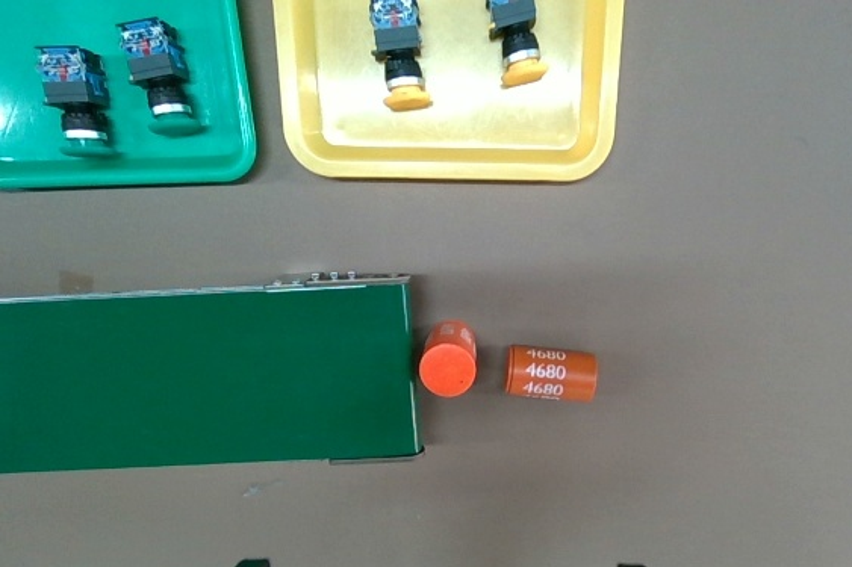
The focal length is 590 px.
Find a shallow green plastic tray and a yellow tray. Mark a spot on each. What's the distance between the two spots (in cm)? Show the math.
Shallow green plastic tray: at (220, 154), depth ≈ 49.2 cm
Yellow tray: at (547, 129), depth ≈ 49.6 cm
Offset across the image ≈ 27.8 cm
Depth offset = 49.6 - 49.2 = 0.4 cm
Total distance = √(offset across the image² + depth offset²) = √(27.8² + 0.4²) = 27.8 cm
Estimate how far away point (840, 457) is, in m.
0.600
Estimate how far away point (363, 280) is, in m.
0.471
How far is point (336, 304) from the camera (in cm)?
46.9
